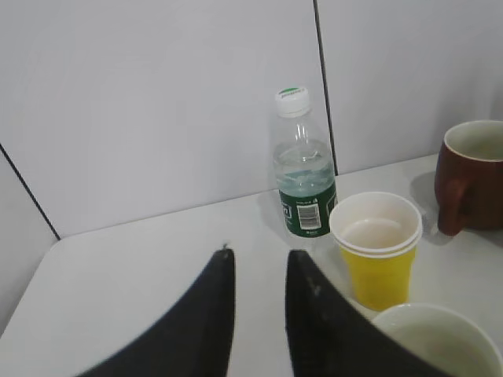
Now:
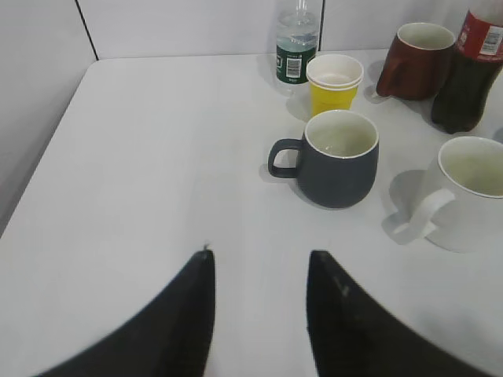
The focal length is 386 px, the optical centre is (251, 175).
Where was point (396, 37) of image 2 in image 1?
[444, 147]
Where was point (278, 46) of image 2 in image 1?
[282, 192]
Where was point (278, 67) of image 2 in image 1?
[288, 218]
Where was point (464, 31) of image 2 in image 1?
out of view
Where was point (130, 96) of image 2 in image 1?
[92, 290]
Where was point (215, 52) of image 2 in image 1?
[205, 201]
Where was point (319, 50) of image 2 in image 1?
[337, 175]
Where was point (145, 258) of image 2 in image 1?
out of view
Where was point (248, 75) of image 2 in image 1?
[250, 226]
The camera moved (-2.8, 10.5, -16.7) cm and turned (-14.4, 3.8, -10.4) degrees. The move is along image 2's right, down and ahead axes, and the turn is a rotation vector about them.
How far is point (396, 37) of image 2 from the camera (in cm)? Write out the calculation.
Match in image 1: (444, 147)
Lens distortion: small
Without the rotation = (444, 147) rotated by (14.4, -3.8, 10.4) degrees = (430, 83)
Disparity in y = 83 − 37 = 46 px
Pixels from centre = 83 − 175 = -92 px
Depth = (focal length × move down − pixels from centre × move ahead) / disparity = (386 × 10.5 − (-92) × (-16.7)) / 46 = (4053 − 1536.4) / 46 = 2516.6 / 46 = 54.7 cm
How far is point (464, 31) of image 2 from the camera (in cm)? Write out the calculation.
Match in image 1: out of view, so can't triangulate
Depth by eye ≈ 44.8 cm
